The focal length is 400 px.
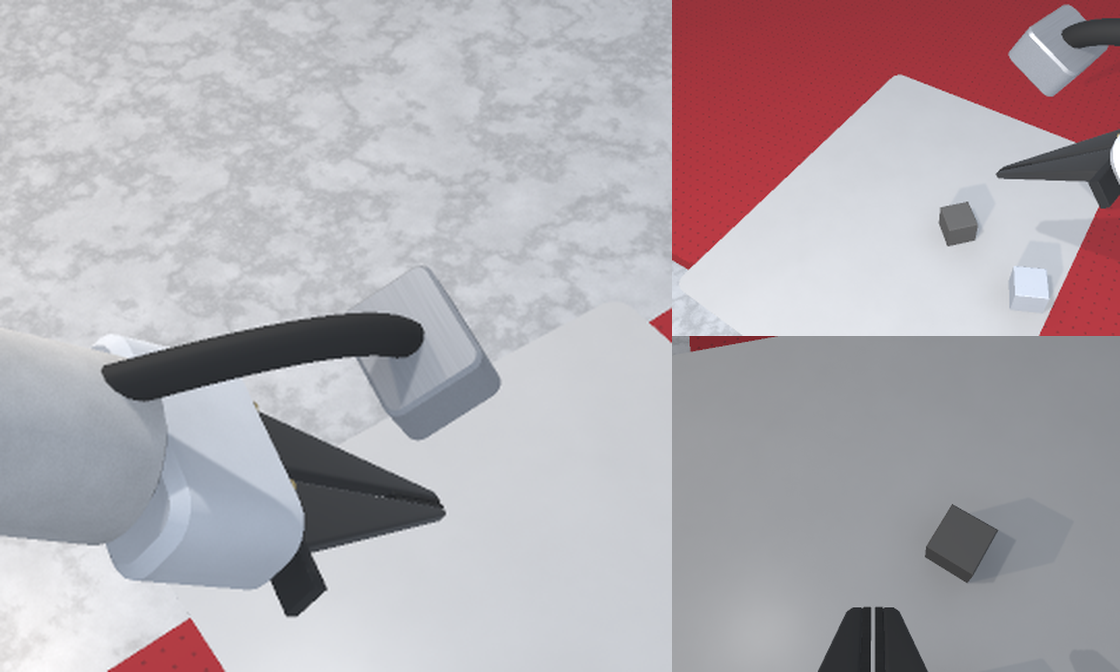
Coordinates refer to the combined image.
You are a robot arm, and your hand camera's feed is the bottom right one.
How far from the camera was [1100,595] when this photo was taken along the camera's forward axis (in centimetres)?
26.7

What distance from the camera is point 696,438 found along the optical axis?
1.044 ft

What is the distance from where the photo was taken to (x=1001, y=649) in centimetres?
25.9

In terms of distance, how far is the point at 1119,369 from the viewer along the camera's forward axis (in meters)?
0.324

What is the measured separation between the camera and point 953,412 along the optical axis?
1.039ft

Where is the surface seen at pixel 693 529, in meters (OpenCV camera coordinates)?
(-0.147, 0.018, 0.293)

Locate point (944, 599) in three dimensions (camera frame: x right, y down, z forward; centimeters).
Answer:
(3.1, 6.2, 27.0)

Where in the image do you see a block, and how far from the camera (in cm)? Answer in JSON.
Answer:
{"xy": [960, 543], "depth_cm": 24.9}

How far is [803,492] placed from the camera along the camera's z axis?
0.981 ft

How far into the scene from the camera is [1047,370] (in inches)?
12.84

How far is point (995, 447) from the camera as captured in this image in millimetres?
305
